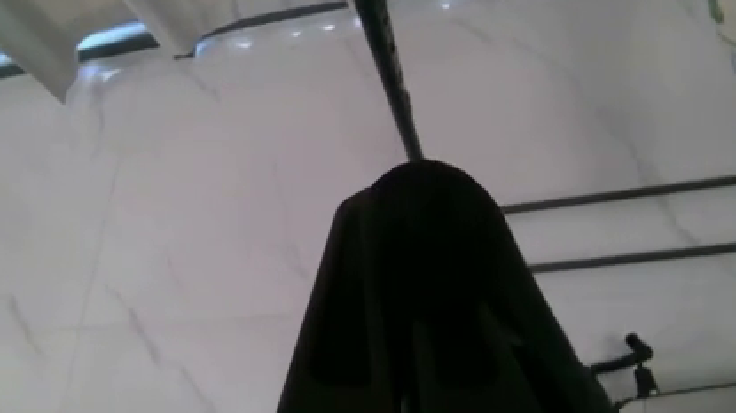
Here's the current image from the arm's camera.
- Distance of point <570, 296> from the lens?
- Point <570, 296> is at a depth of 46 in.
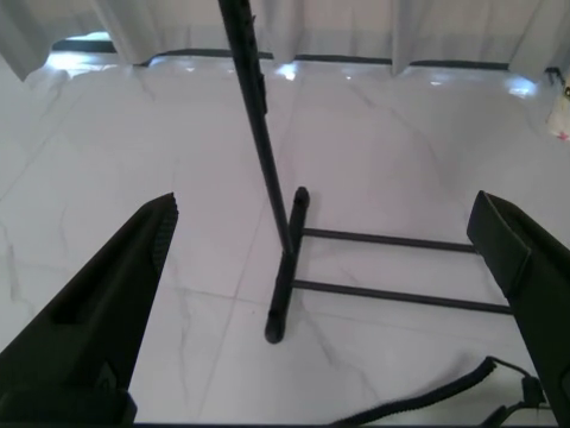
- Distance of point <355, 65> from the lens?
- Point <355, 65> is at a depth of 52 in.
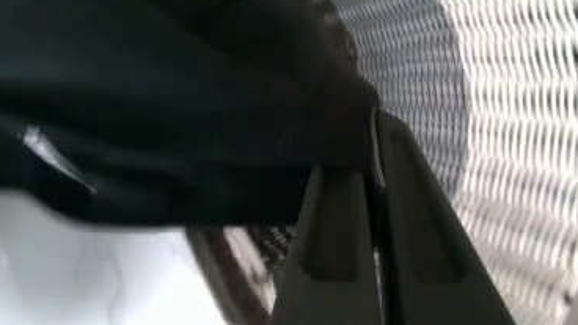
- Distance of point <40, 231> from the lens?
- Point <40, 231> is at a depth of 24 in.
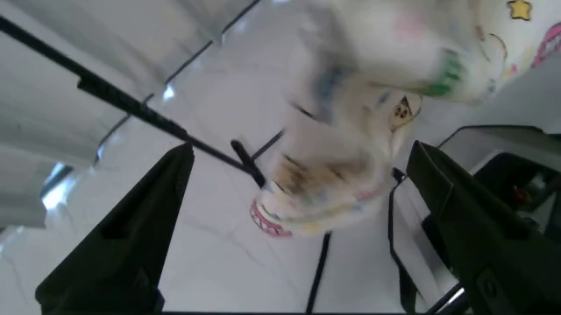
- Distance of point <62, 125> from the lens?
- Point <62, 125> is at a depth of 54 in.
